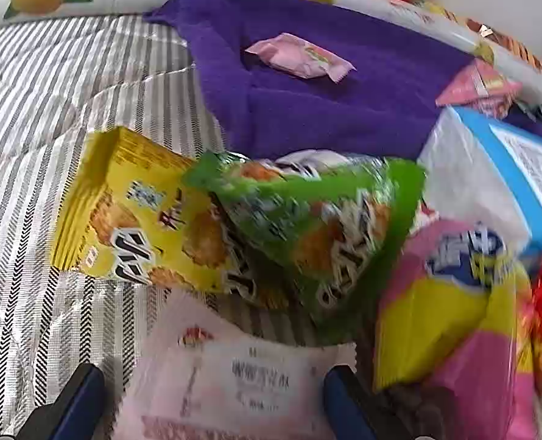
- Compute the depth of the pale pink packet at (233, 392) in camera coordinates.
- From the viewpoint of this photo, the pale pink packet at (233, 392) is 0.110 meters away.
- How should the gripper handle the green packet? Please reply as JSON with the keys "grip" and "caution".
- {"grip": "pinch it gently by a crimped edge or across the body", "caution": "avoid squeezing hard, as the contents could be crushed"}
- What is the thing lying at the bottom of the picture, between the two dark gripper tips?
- It is a pale pink wrapped packet with printed writing on it.
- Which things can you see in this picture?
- I can see several colourful snack or candy packets, a purple cloth, a striped cloth-like surface and two dark gripper tips.
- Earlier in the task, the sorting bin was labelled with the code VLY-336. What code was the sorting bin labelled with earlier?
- The sorting bin was labelled VLY-336.
